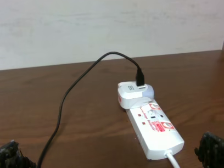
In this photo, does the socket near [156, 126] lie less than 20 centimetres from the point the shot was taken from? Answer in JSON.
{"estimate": false}
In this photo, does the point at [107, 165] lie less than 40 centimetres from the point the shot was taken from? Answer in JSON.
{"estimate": true}
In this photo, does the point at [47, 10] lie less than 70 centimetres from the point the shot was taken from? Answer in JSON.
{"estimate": true}
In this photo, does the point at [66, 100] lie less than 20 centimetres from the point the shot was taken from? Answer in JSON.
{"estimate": false}
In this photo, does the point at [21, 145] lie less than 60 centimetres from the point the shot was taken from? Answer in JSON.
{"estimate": true}
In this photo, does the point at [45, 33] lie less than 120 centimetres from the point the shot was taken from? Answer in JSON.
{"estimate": true}
